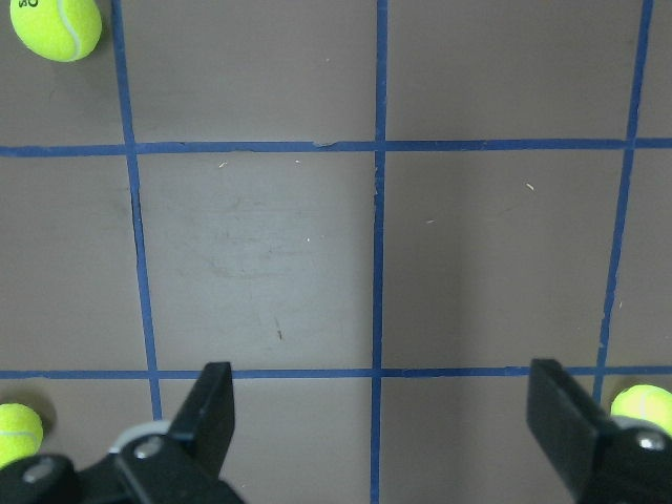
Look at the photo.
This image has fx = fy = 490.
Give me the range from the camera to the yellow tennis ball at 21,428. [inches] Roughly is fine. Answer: 19 inches
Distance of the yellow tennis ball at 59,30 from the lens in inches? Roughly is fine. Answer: 15 inches
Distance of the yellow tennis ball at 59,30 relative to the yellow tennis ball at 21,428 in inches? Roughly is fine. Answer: 15 inches
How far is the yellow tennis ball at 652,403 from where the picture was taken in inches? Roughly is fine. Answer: 19 inches
